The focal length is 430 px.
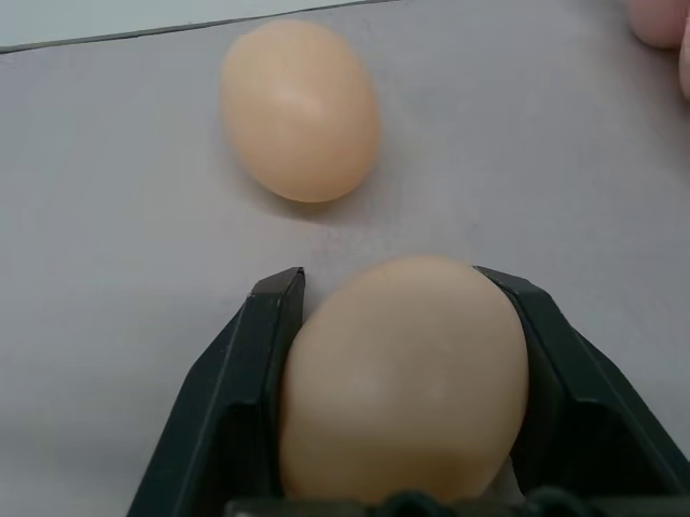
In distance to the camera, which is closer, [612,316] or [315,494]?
[315,494]

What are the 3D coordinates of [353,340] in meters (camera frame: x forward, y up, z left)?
(0.066, -0.013, -0.001)

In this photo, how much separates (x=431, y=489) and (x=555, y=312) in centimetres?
3.7

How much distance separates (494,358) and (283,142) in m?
0.065

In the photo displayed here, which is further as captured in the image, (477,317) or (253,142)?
(253,142)

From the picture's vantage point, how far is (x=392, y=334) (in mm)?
65

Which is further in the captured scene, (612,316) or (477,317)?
(612,316)

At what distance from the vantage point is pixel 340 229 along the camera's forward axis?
11.3 cm

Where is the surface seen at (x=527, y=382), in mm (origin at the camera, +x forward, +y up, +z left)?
(69, -20, -30)

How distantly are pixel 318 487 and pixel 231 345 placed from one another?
0.082 feet

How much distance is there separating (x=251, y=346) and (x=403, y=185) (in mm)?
71

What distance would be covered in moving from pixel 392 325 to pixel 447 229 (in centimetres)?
5.5

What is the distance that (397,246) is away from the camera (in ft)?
0.365

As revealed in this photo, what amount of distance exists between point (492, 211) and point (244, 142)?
68mm

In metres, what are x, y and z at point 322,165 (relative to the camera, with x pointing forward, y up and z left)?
(0.099, 0.022, 0.005)

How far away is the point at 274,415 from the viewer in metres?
0.063

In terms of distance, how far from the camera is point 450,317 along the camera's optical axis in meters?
0.066

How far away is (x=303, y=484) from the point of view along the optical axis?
0.062 metres

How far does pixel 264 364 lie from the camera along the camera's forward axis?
6.4 cm

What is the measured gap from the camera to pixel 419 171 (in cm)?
12.4

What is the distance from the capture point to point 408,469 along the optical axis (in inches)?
2.39
